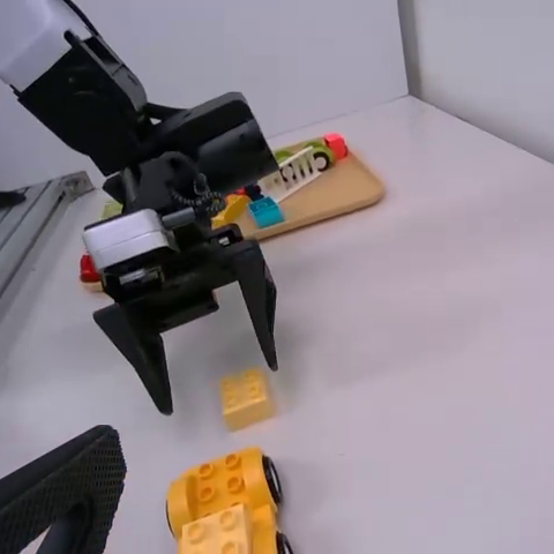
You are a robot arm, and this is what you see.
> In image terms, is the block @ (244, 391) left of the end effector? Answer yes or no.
yes
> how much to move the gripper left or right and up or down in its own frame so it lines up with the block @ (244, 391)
6.6 cm left; 13.6 cm down
